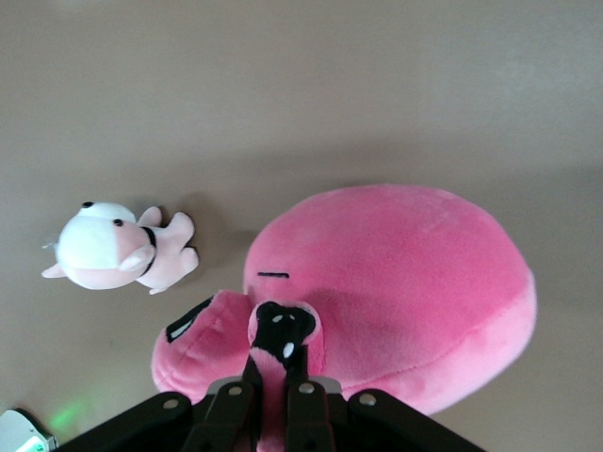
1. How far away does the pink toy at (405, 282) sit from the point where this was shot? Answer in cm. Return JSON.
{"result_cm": 18.7}
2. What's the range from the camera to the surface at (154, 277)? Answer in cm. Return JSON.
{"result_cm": 52.3}
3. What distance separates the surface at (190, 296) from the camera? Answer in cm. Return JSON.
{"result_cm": 60.8}
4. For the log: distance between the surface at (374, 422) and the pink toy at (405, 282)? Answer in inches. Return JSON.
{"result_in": 3.8}
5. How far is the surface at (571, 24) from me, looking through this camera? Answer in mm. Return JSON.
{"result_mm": 341}
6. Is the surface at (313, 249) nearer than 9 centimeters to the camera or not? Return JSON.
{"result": false}
